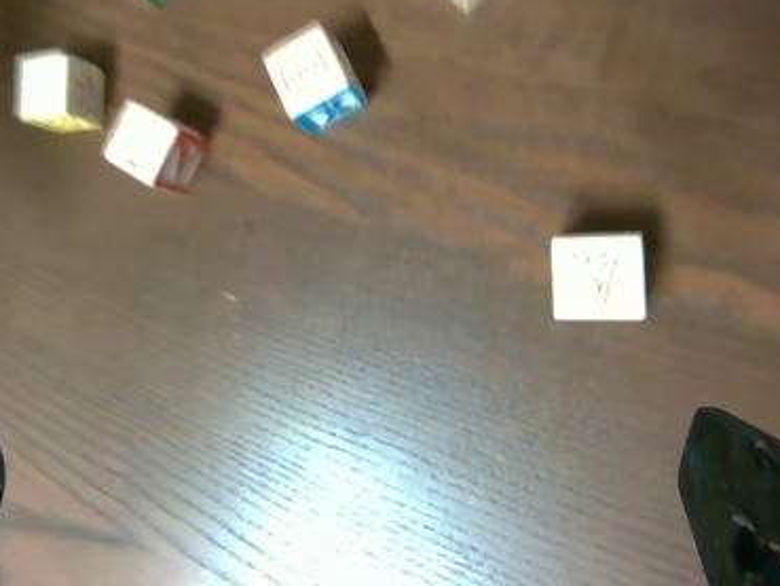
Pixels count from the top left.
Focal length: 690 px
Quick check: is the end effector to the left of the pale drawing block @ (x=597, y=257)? Yes
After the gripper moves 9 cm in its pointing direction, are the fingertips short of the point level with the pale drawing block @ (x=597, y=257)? Yes
